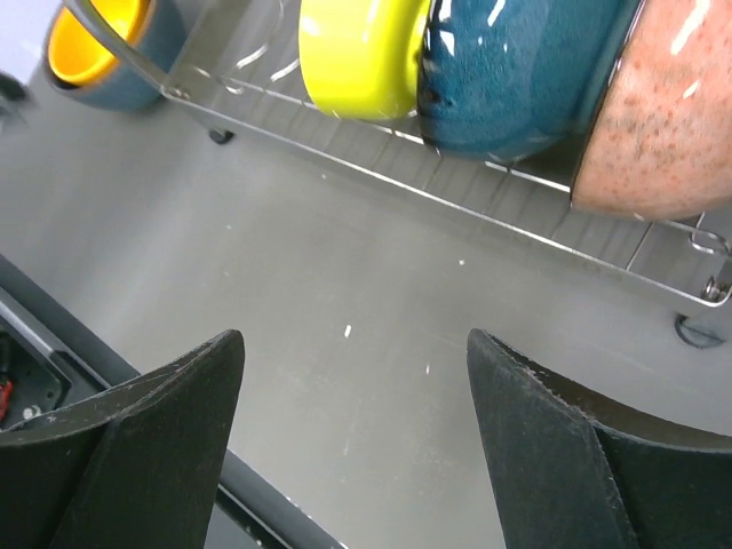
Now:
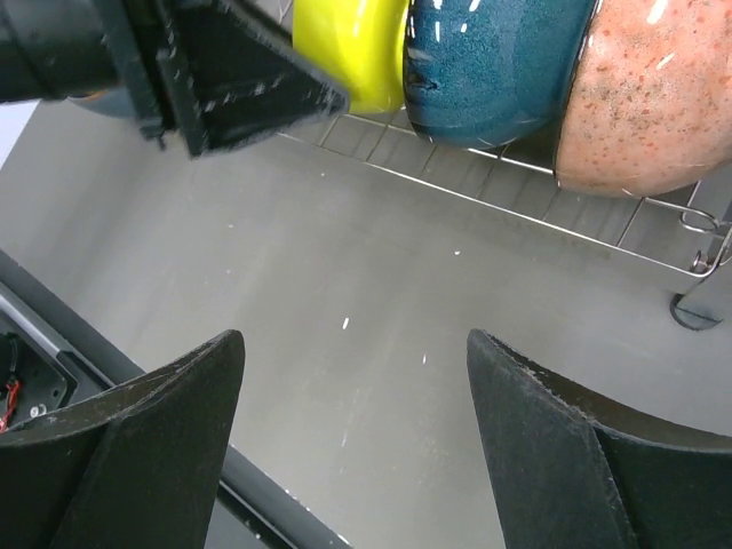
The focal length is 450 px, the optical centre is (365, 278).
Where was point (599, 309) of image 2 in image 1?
[605, 324]
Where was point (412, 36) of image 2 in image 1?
[428, 48]
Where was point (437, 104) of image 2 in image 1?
[451, 121]
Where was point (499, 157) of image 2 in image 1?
[508, 170]
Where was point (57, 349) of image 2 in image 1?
[51, 349]
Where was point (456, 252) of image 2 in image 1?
[461, 261]
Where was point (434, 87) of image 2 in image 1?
[449, 105]
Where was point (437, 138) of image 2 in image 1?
[446, 151]
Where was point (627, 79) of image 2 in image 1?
[655, 113]
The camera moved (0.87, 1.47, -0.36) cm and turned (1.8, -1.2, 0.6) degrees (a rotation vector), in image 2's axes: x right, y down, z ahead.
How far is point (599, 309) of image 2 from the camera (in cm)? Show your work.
Same point in image 1: (605, 324)
Lens distortion: small
Corrected for the turn = (605, 324) rotated by (-1.8, 1.2, -0.6) degrees = (619, 336)
Disparity in y = 336 - 309 = 27 px
Pixels from centre = 336 - 278 = 58 px
Depth = (focal length * move down - pixels from centre * move ahead) / disparity = (450 * 1.47 - 58 * (-0.36)) / 27 = (661.5 - (-20.88)) / 27 = 682.38 / 27 = 25.3 cm
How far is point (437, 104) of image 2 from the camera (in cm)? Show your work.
Same point in image 1: (451, 121)
Lens distortion: small
Corrected for the turn = (451, 121) rotated by (-1.8, 1.2, -0.6) degrees = (458, 135)
Disparity in y = 135 - 104 = 31 px
Pixels from centre = 135 - 278 = -143 px
Depth = (focal length * move down - pixels from centre * move ahead) / disparity = (450 * 1.47 - (-143) * (-0.36)) / 31 = (661.5 - 51.48) / 31 = 610.02 / 31 = 19.7 cm
